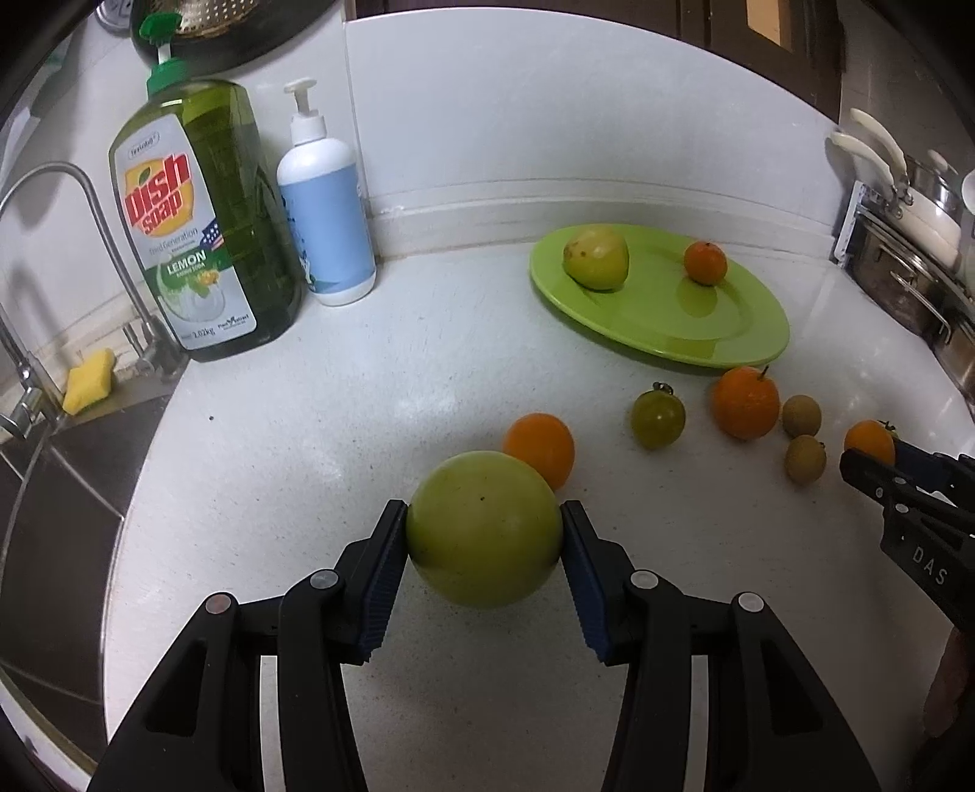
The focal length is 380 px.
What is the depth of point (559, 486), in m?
0.151
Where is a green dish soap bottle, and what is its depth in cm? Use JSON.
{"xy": [195, 231], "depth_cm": 16.9}
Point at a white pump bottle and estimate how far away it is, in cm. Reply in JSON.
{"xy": [326, 201], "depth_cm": 21.4}
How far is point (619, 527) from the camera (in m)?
0.150
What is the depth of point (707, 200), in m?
0.338
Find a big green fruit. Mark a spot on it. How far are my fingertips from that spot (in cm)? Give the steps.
Where the fingertips would meet: pixel (482, 511), depth ≈ 13.1 cm
Big green fruit: pixel (484, 526), depth ≈ 9.0 cm
Ahead = object depth − fingertip depth = 9.0 − 13.1 = -4.1 cm
Right of the fingertips ≈ 0.0 cm
Down from the fingertips ≈ -0.7 cm
Total distance = √(ahead² + right² + down²) = √((-4.1)² + 0.0² + (-0.7)²) = 4.2 cm
